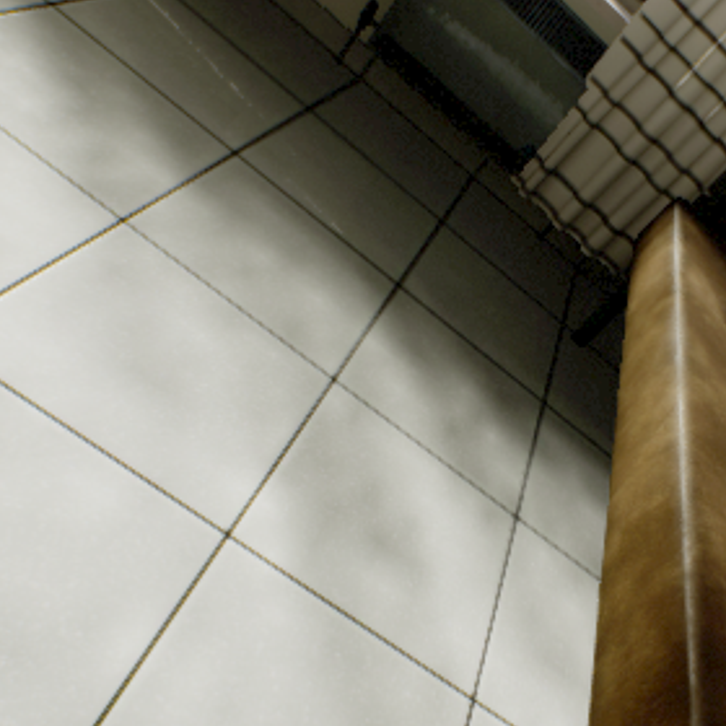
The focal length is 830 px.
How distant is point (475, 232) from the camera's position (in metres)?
2.70

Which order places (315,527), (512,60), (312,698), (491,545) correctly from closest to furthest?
(312,698) → (315,527) → (491,545) → (512,60)

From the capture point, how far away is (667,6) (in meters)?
2.44

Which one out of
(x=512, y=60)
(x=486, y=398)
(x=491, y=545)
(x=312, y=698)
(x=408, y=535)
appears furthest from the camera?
(x=512, y=60)

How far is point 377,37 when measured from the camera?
2780 mm

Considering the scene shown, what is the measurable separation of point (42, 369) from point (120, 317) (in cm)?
20

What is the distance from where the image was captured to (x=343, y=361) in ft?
6.02

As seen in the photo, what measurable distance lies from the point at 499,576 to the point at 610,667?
0.65 metres

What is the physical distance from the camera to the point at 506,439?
1.99 meters

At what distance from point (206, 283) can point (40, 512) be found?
0.65 meters

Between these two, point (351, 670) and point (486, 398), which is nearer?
point (351, 670)

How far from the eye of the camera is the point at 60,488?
1.27 metres

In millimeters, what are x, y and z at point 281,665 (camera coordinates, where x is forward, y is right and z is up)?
(1246, -111, -449)

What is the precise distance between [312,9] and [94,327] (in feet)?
5.95

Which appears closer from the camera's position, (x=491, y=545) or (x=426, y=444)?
(x=491, y=545)

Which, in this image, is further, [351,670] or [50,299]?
[50,299]

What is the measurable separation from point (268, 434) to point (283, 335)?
0.94ft

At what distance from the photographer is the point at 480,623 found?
59.8 inches

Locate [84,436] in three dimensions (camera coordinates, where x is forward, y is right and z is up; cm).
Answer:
(135, -40, -12)

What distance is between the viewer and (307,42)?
2906 millimetres

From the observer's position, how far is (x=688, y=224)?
84.3 inches

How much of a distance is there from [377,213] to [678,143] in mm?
1034

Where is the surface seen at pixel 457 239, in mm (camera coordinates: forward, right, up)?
(2579, 309, 376)
